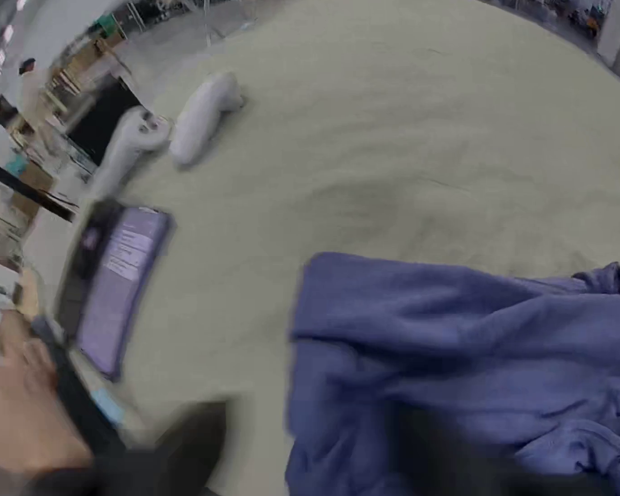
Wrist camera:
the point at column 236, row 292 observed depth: 18.7 cm.
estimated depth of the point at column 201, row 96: 25.0 cm.
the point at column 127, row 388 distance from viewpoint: 16.8 cm.
